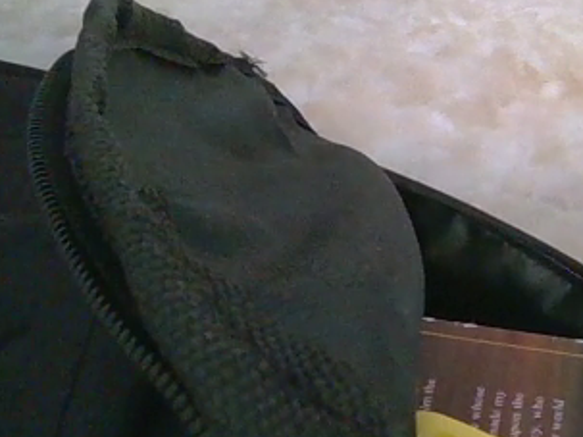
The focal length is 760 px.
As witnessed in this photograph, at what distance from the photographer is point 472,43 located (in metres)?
0.482

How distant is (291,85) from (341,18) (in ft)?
0.208

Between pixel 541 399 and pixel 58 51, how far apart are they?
0.361m

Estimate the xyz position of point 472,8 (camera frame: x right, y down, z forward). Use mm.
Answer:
(122, -142, 495)

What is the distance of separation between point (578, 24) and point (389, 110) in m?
0.155

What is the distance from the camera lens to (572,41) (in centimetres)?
48.6

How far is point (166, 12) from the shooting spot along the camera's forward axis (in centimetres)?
48.6

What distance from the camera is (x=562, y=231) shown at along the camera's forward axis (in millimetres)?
425

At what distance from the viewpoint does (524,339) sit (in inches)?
9.50

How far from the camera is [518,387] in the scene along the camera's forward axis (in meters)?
0.235

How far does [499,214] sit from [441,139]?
5.8cm

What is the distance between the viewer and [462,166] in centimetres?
44.3

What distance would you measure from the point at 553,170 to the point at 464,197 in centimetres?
6.0

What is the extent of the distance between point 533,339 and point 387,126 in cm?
23.4

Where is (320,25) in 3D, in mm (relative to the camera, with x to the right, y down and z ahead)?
(19, -124, 485)

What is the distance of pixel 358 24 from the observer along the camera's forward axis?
487mm

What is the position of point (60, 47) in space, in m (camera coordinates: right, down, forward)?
(-0.139, -0.105, 0.473)

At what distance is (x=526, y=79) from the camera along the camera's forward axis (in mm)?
471
